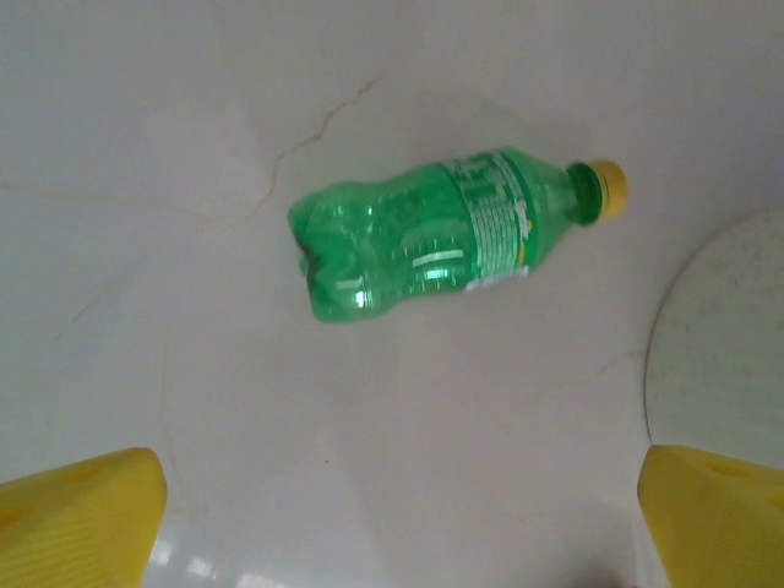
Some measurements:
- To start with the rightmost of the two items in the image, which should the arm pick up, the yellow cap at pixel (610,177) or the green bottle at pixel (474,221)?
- The yellow cap
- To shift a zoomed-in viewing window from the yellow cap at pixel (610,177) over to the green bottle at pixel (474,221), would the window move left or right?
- Left
